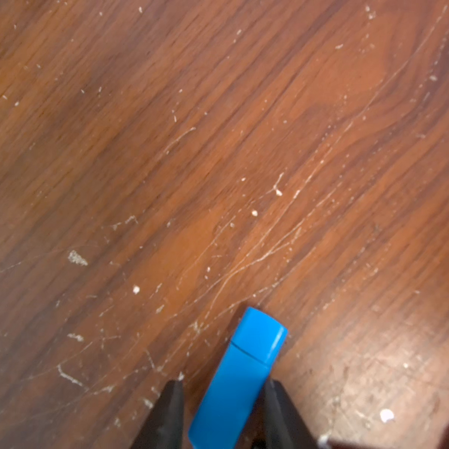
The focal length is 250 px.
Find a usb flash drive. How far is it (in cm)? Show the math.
Pixel: (247, 350)
Endpoints: (215, 374), (258, 394)
Size in pixels = sqrt((258 - 215)^2 + (394 - 374)^2) = 47 px
Real size: about 1.7 cm
Distance = focal length * real size / size in pixels = 250 * 1.7 / 47 = 9.0 cm
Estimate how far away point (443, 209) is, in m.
0.100
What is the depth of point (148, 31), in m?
0.119
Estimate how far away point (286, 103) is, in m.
0.110
